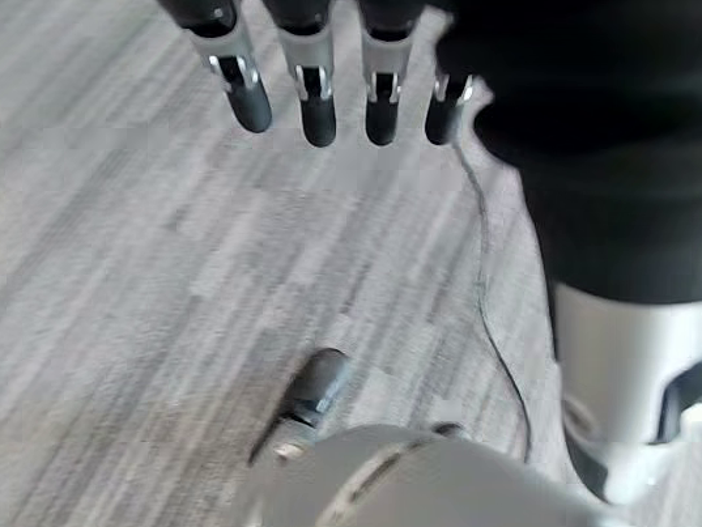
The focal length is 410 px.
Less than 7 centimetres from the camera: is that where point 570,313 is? nope
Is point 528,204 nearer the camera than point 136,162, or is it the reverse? Point 528,204 sits closer.
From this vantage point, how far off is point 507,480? 14.6 centimetres or so.
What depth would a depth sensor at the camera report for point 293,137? Somewhere near 71.4 centimetres.
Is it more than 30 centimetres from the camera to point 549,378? yep
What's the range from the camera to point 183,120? It's roughly 69.6 centimetres from the lens.
